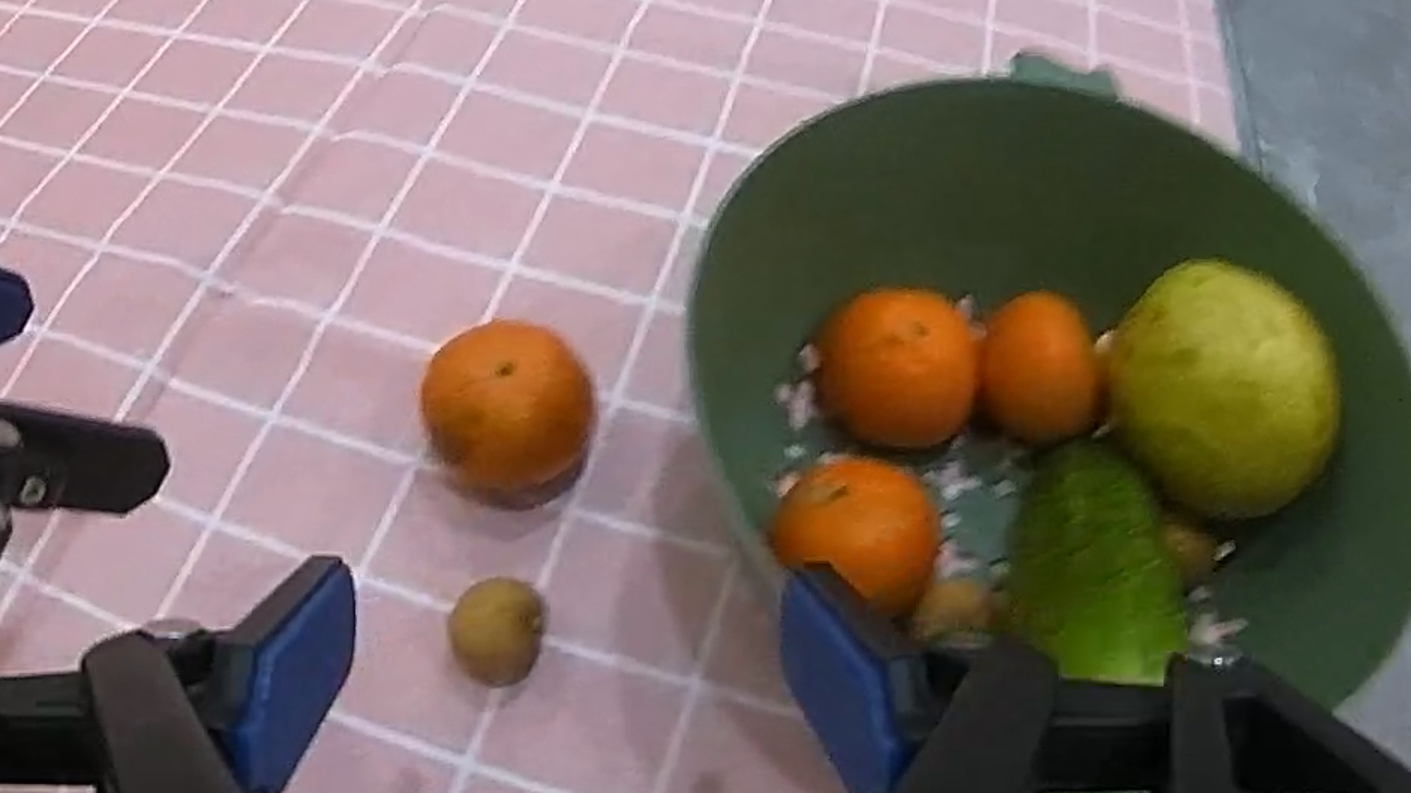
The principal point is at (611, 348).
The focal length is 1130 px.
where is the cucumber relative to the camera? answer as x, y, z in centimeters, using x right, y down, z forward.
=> [9.6, 4.6, 18.4]
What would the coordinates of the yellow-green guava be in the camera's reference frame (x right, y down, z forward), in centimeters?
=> [16.0, 1.7, 24.1]
